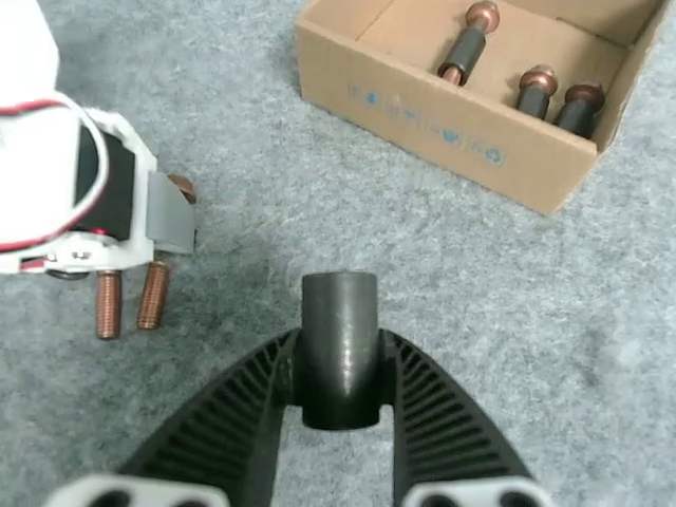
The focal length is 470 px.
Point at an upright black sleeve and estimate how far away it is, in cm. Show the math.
Location: (338, 349)
Edges: (339, 271), (339, 429)
Size in pixels = 429 - 271 = 158 px
Actual size ≈ 3.6 cm
Distance from the camera = focal length · actual size / size in pixels = 470 · 3.6 / 158 = 10.7 cm
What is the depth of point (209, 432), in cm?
8.6
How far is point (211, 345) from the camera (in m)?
0.20
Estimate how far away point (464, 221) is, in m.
0.23
